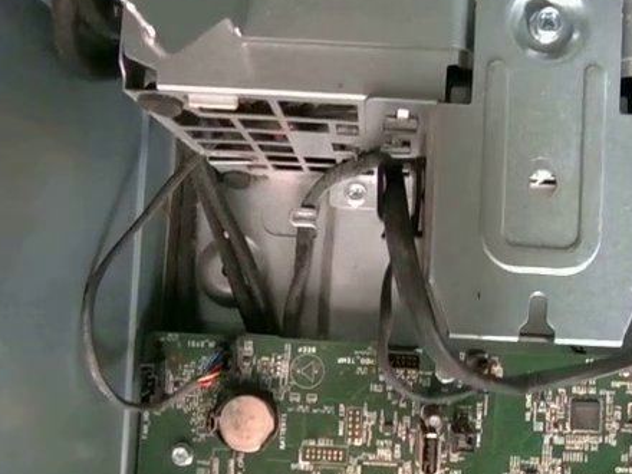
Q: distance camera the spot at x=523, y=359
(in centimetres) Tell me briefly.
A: The depth is 19.9 centimetres.
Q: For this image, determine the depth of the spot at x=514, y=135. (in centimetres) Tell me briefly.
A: It's roughly 12.6 centimetres from the lens.
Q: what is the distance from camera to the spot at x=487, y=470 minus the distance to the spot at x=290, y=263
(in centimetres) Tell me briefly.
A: Around -3.2 centimetres, I think.
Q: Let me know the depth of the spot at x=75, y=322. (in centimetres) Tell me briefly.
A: Close to 16.8 centimetres.
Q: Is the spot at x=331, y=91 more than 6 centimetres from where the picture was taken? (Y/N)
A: Y
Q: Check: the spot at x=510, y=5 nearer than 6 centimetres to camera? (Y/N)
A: N
